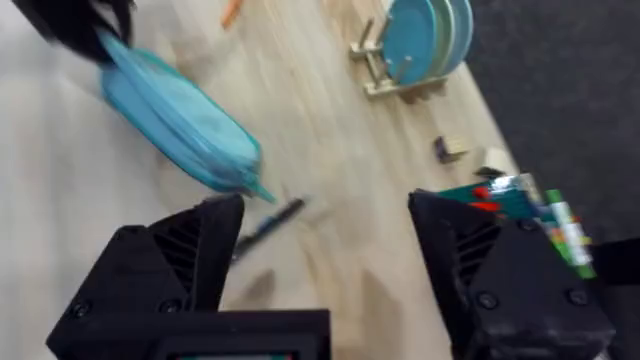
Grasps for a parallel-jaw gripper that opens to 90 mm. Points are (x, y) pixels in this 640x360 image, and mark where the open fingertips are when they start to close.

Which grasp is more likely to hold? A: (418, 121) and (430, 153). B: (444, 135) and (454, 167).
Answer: B

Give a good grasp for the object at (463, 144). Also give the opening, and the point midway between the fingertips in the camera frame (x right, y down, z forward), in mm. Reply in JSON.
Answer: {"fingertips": [[432, 134], [462, 166]], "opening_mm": 59, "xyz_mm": [165, -33, 491]}

